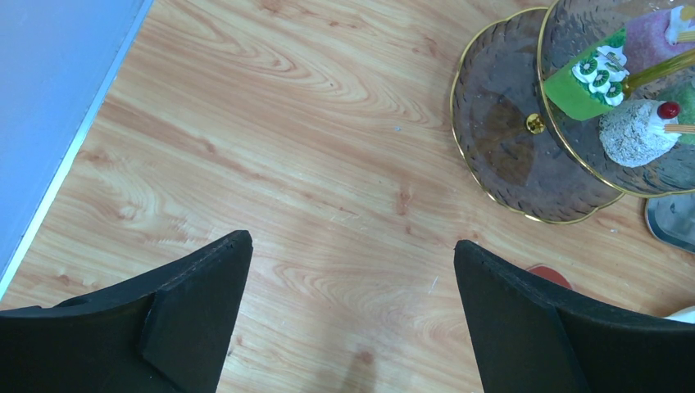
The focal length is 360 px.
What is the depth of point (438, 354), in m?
0.382
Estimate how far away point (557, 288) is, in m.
0.091
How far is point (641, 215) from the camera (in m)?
0.430
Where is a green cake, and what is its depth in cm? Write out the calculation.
Location: (585, 86)
Edges: (580, 54), (616, 105)
Span in the image = √((616 − 580)² + (105 − 54)²) = 62 px
Physical span ≈ 4.7 cm
Distance = focal length × physical span ÷ span in the image = 360 × 4.7 ÷ 62 = 27.3 cm
